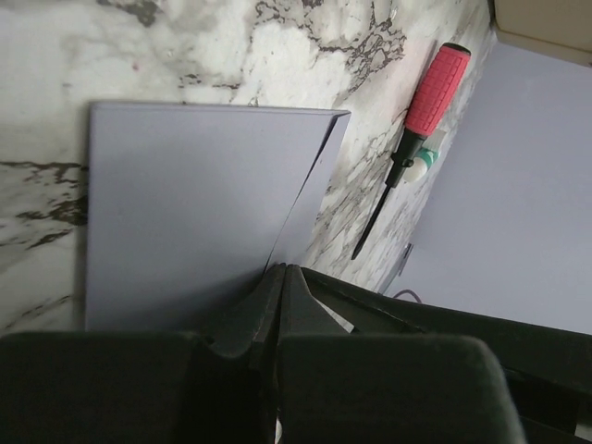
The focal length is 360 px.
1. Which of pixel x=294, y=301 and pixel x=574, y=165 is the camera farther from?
pixel x=574, y=165
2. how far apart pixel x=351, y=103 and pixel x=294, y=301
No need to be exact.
9 cm
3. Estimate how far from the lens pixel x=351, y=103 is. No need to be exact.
15 cm
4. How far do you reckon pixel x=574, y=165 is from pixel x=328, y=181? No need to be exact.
68 cm
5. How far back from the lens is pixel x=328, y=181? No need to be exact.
16 cm
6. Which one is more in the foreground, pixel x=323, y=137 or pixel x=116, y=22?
pixel x=116, y=22
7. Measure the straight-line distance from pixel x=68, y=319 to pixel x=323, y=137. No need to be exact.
10 cm
